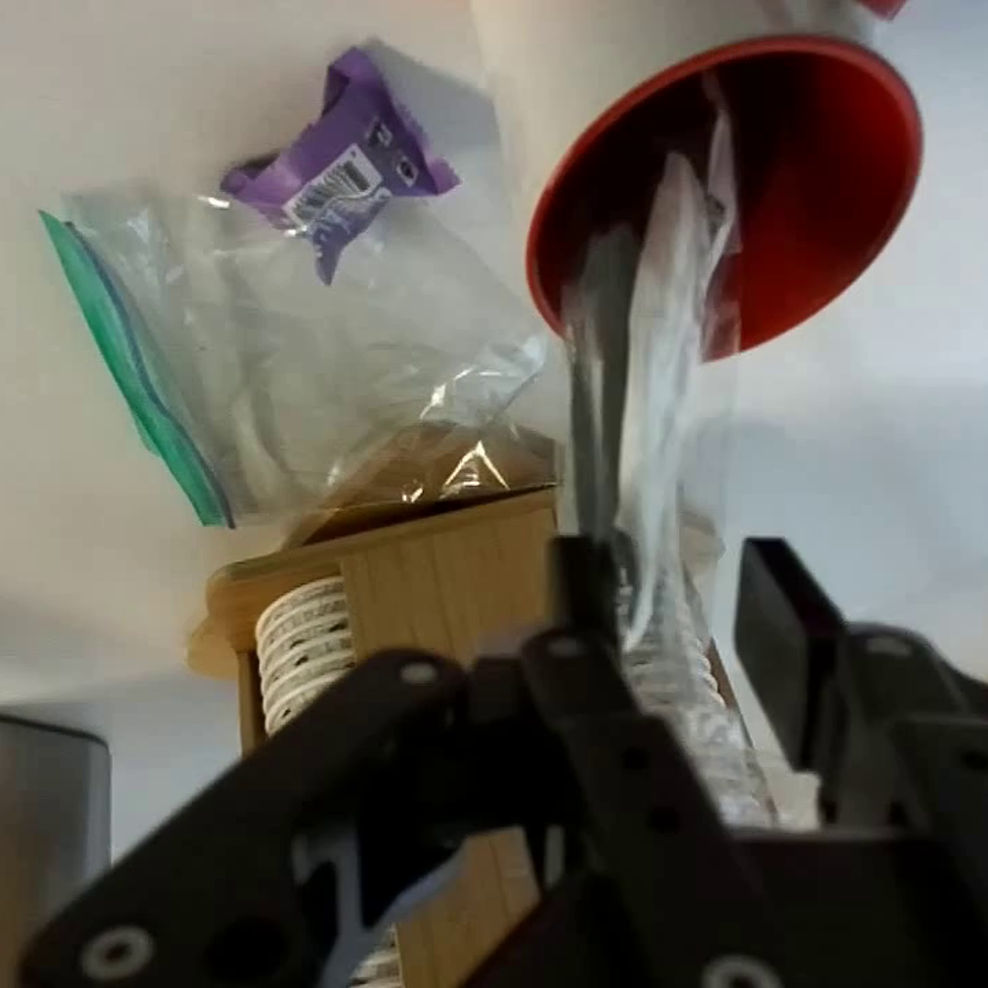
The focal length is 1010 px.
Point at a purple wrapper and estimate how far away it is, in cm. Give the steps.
Position in the image: (356, 165)
Edge pixels: (269, 220), (408, 112)
Span in pixels = √((408 - 269)² + (220 - 112)²) = 176 px
True span ≈ 5.1 cm
Distance = focal length × true span / span in pixels = 1010 × 5.1 / 176 = 29.3 cm
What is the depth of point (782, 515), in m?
0.56
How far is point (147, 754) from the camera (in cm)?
63.2
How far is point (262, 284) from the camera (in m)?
0.33
